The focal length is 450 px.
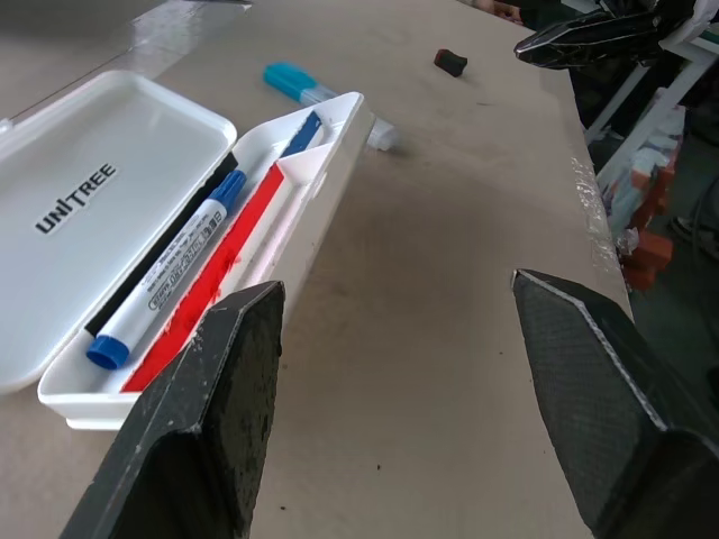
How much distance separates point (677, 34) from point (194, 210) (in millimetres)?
312

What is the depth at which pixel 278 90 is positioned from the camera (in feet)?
1.099

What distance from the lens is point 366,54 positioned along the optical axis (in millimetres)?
420

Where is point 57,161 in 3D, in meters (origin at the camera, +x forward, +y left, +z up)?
(0.210, 0.145, 0.053)

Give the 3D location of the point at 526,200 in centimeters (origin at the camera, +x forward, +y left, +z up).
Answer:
(32.4, -12.2, 5.2)

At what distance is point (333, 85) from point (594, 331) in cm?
33.9

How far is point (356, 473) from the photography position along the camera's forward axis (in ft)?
0.555

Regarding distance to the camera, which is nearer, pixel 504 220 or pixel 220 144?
pixel 220 144

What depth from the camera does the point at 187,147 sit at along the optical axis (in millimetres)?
247

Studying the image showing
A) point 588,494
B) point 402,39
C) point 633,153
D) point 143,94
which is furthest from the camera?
point 633,153

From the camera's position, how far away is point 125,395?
0.133 meters

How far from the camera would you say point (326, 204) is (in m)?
0.180

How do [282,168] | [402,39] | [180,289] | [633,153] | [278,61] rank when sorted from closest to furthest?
[180,289], [282,168], [278,61], [402,39], [633,153]

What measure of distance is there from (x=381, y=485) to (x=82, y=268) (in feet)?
0.500

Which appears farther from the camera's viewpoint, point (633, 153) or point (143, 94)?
point (633, 153)

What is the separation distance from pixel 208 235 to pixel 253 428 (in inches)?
5.61

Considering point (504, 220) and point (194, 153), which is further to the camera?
point (504, 220)

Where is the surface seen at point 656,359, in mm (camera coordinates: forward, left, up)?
(64, -43, -13)

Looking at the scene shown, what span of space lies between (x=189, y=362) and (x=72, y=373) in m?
0.116

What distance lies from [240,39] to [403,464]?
1.173 feet

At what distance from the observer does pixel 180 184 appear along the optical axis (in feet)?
0.756

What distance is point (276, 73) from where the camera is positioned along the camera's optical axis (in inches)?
12.75

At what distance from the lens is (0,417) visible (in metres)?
0.151
